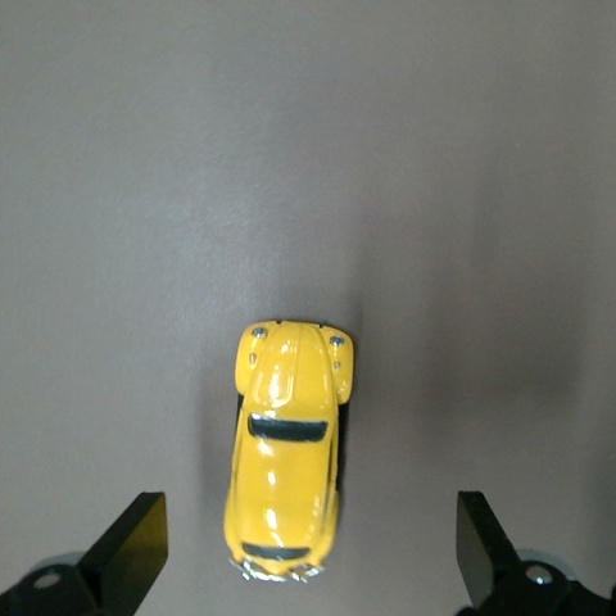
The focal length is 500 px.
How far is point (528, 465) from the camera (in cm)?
22.1
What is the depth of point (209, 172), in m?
0.207
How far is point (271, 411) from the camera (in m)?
0.187
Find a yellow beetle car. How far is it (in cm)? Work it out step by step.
Location: (295, 366)
Endpoints: (279, 581), (297, 322)
Apparent size = sqrt((297 - 279)**2 + (581 - 322)**2) = 260 px
True size ~ 10.5 cm
Depth = focal length * true size / apparent size = 500 * 10.5 / 260 = 20.2 cm
